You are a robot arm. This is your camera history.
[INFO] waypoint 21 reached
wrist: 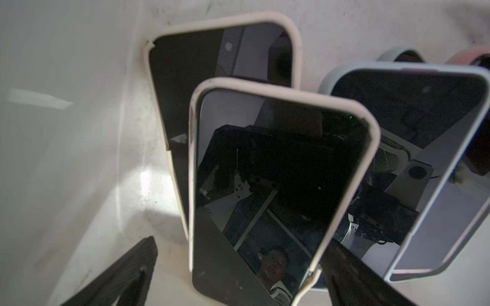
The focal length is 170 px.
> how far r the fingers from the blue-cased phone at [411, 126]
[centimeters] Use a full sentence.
The gap from the gripper tips to the blue-cased phone at [411, 126] is around 10.1cm.
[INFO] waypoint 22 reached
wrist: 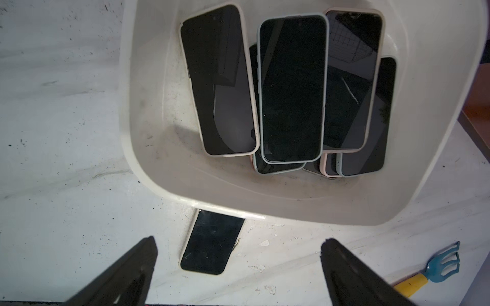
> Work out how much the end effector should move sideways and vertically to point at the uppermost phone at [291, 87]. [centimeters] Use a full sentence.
The end effector points straight at the uppermost phone at [291, 87] after shifting 5.6cm right and 6.1cm up.
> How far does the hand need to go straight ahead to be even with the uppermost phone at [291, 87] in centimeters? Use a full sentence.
Along the gripper's pointing direction, the uppermost phone at [291, 87] lies ahead of the fingertips by 13.8cm.
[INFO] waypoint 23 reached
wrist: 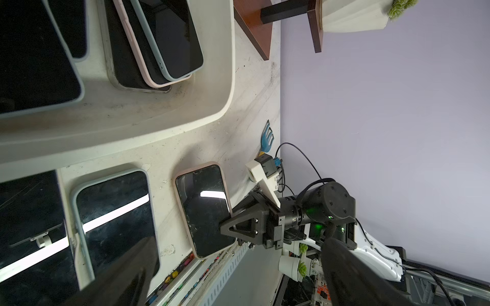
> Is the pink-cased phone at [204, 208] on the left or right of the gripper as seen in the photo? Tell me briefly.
The pink-cased phone at [204, 208] lies to the gripper's left.
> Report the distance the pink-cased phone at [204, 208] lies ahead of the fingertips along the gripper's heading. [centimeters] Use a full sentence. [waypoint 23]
The along-axis distance from the fingertips to the pink-cased phone at [204, 208] works out to 14.8cm.
